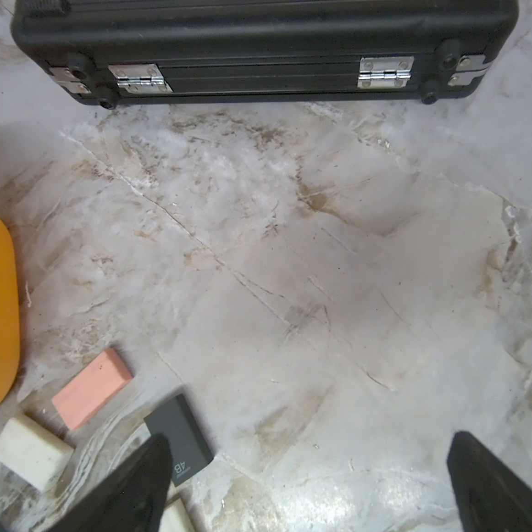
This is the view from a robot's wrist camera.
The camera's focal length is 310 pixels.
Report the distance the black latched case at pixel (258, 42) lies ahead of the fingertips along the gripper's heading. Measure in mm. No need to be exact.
154 millimeters

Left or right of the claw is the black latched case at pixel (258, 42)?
left

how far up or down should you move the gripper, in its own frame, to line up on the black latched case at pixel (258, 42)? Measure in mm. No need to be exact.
up by 120 millimeters

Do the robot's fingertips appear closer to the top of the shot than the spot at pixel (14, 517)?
yes

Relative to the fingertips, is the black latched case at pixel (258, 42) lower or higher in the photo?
higher

